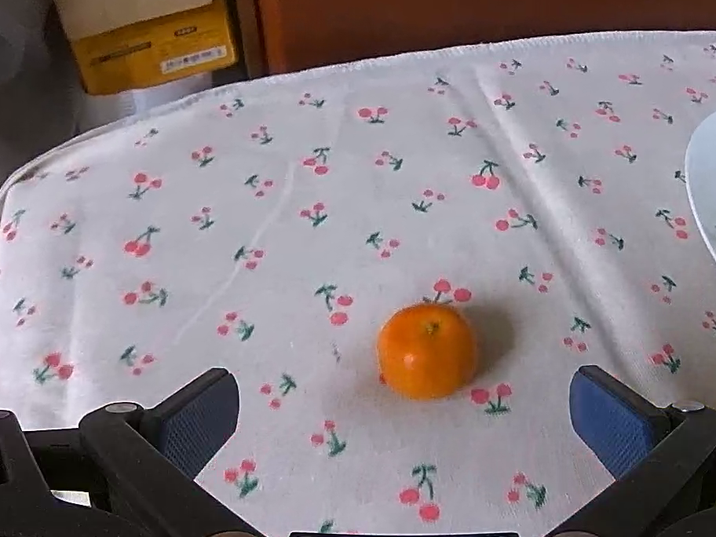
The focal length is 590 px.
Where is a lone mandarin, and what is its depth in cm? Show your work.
Pixel: (428, 349)
Edge pixels: (377, 358), (477, 344)
Span in the image = sqrt((477 - 377)^2 + (358 - 344)^2) = 101 px
Actual span: about 3.2 cm
Depth = focal length * actual span / span in the image = 590 * 3.2 / 101 = 18.7 cm
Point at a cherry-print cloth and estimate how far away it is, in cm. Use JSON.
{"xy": [279, 194], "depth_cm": 25.3}
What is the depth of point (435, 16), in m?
0.316
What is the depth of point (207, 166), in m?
0.264
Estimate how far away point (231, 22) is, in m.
0.422
